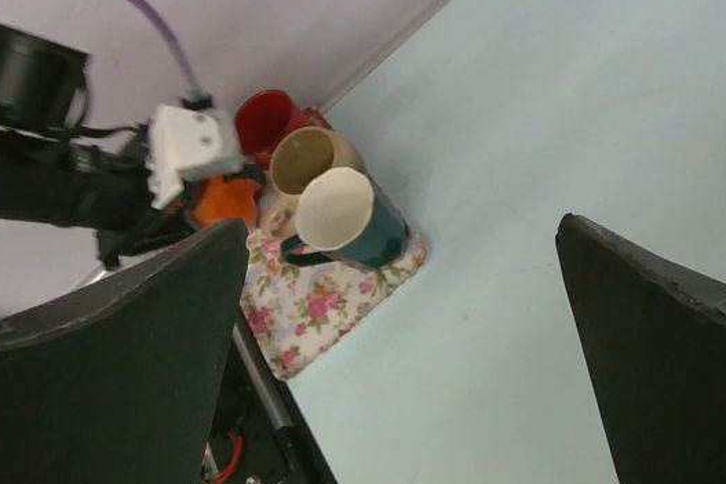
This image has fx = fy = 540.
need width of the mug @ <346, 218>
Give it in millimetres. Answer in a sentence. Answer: The breadth of the mug @ <346, 218> is about 110 mm.
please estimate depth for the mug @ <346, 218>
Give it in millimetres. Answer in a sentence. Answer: Along the camera's viewing axis, the mug @ <346, 218> is 516 mm out.
